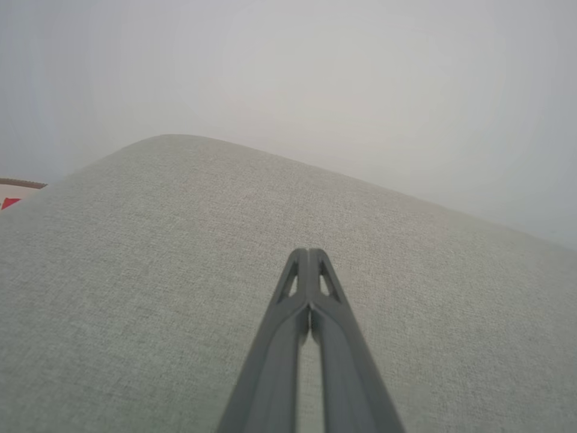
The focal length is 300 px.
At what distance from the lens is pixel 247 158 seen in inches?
18.22

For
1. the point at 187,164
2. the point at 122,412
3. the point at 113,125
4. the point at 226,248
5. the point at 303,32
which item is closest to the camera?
the point at 122,412

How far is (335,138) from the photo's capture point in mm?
660

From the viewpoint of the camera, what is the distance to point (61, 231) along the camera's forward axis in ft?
0.89

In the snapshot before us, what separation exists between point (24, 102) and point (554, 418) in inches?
45.10

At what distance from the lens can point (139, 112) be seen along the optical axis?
2.387 feet

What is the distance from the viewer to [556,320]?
0.27m

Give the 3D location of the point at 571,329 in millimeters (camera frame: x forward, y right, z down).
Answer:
(269, 285, 115)

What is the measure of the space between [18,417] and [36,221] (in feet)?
0.61

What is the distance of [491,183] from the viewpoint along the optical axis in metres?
0.64

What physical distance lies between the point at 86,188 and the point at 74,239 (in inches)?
3.71

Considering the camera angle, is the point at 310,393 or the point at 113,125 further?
the point at 113,125

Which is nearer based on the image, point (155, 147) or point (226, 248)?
point (226, 248)

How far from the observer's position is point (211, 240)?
0.926 feet

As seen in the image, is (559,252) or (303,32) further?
(303,32)

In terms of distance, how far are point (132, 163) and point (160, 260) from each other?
0.661 feet

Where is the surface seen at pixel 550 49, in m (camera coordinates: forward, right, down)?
(0.483, 0.487, -0.311)

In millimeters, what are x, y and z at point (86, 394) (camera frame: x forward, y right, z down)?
(169, -111, 99)

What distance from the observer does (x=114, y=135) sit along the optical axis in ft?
2.54

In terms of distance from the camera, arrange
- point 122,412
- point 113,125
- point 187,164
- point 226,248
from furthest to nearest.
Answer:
point 113,125
point 187,164
point 226,248
point 122,412

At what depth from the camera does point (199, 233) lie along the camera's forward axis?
28.7cm

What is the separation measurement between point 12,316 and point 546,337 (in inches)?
16.79

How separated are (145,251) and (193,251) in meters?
0.04
